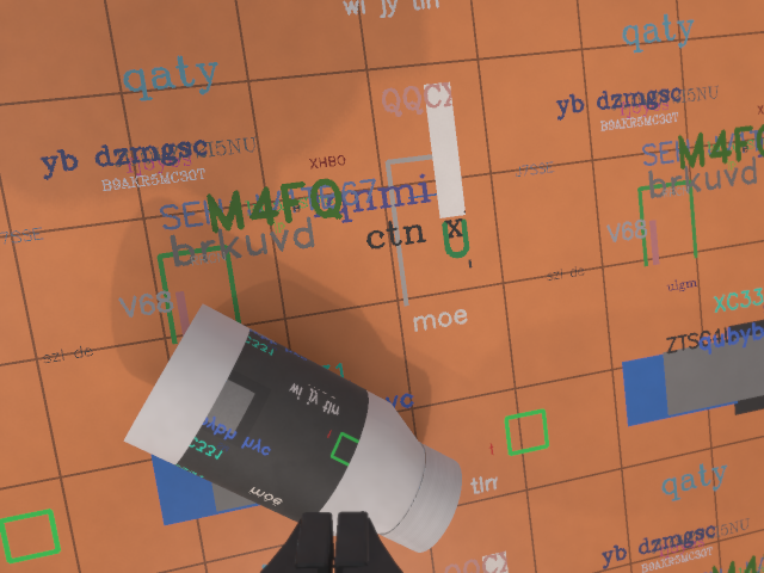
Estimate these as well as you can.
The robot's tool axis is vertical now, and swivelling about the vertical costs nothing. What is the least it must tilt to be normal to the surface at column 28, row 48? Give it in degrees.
0
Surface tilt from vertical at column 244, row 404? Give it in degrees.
72
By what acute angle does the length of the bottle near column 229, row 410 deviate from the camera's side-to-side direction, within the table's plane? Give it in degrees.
30
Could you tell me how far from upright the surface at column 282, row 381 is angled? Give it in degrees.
44
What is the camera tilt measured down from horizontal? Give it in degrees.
78
